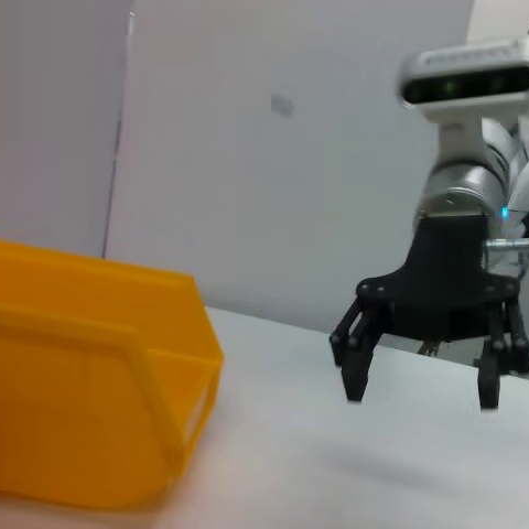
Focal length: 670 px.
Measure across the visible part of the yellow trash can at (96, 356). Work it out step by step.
True size: about 17.2 cm
Edges: (70, 504), (113, 263)
Apparent size = sqrt((113 - 70)^2 + (504 - 263)^2) = 245 px
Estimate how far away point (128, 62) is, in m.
0.838
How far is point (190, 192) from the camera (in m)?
0.864
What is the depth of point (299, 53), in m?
0.824
